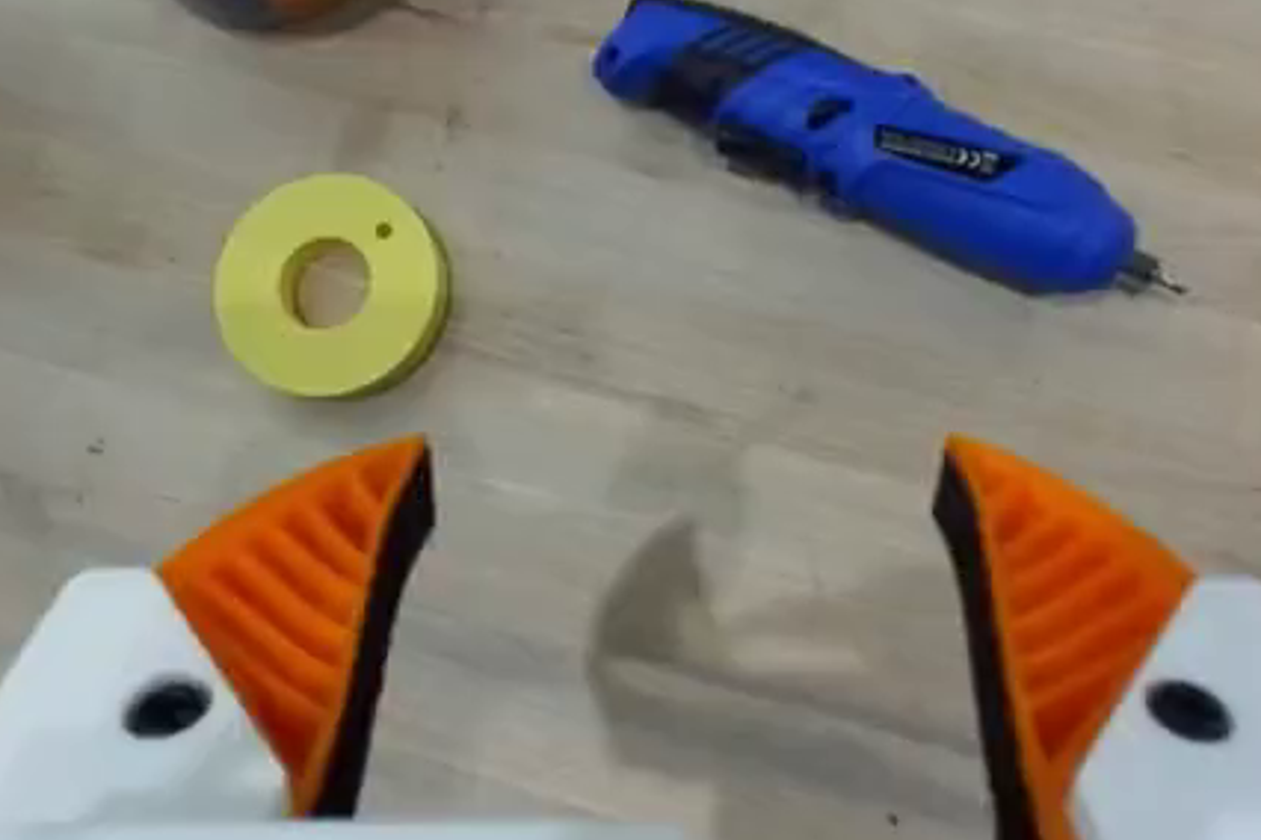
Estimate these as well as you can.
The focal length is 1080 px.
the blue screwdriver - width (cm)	5.1
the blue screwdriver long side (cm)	22.7
